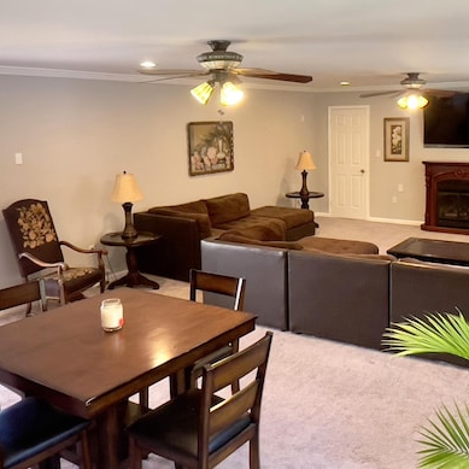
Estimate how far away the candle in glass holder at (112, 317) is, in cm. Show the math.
Endpoints: (111, 298), (111, 332)
Real span: about 16.0 cm
Apparent span = 332 - 298 = 34 px
Focal length: about 590 px
Depth = focal length * real span / apparent span = 590 * 16.0 / 34 = 277.6 cm
